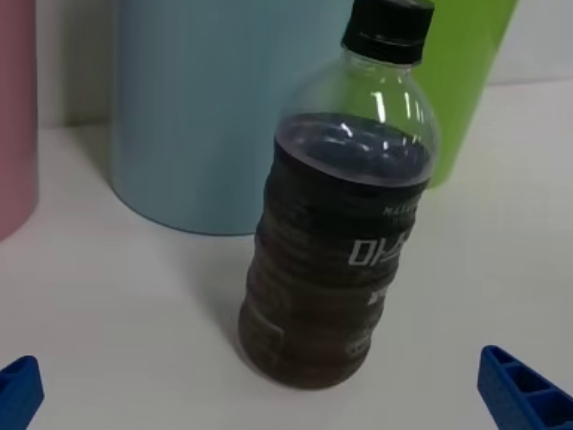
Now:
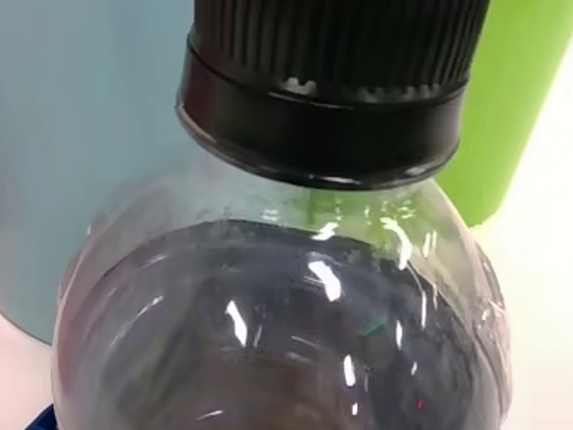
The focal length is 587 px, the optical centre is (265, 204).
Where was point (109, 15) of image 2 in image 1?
[247, 27]
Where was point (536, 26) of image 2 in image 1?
[467, 59]
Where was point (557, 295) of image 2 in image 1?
[477, 231]
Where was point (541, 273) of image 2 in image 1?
[468, 220]
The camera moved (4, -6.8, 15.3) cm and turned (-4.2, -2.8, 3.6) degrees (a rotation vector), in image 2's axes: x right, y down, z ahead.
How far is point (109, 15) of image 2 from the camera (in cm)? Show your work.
In image 1: (247, 27)
Lens distortion: small
Without the rotation = (247, 27) rotated by (4.2, 2.8, -3.6) degrees = (263, -20)
Disparity in x = 263 - 109 = 154 px
Pixels from centre = 263 - 265 = -2 px
Depth = (focal length * move right - pixels from centre * move ahead) / disparity = (587 * 4 - (-2) * 15.3) / 154 = (2348 - (-30.6)) / 154 = 2378.6 / 154 = 15.4 cm
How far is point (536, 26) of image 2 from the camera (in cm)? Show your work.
In image 1: (467, 59)
Lens distortion: small
Without the rotation = (467, 59) rotated by (4.2, 2.8, -3.6) degrees = (493, -5)
Disparity in x = 493 - 536 = -43 px
Pixels from centre = 493 - 265 = 228 px
Depth = (focal length * move right - pixels from centre * move ahead) / disparity = (587 * 4 - 228 * 15.3) / (-43) = (2348 - 3488.4) / (-43) = -1140.4 / (-43) = 26.5 cm
